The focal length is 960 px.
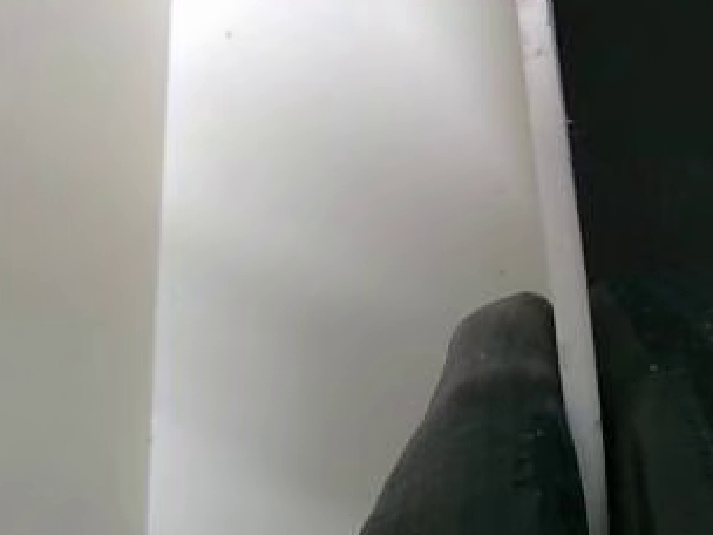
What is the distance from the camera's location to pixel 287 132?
163 mm

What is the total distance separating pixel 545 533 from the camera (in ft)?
0.20

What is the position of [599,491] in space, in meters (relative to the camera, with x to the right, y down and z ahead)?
(0.018, 0.017, 0.069)

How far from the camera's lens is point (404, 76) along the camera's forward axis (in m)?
0.16

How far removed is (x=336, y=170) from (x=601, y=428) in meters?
0.09

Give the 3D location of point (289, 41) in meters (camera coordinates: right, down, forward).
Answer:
(-0.011, -0.039, 0.169)

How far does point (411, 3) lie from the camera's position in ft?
0.54

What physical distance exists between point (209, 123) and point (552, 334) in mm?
103

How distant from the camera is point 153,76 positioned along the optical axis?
17.1cm

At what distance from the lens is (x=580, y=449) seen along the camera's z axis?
70mm

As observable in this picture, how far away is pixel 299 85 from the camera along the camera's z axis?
16.5 cm

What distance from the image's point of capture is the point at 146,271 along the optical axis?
158 mm

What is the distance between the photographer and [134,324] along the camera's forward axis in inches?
6.02

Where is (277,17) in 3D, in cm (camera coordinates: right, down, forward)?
(-1.3, -4.4, 17.1)
